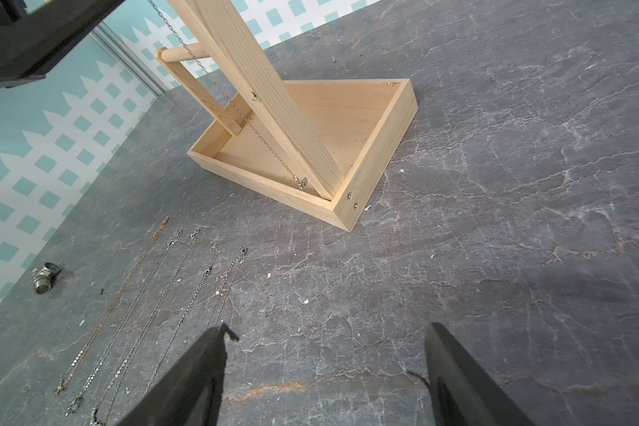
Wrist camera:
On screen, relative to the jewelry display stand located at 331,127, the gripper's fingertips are lower.
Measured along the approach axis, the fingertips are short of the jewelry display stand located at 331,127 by 29 centimeters.
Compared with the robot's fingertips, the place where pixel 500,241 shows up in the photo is higher.
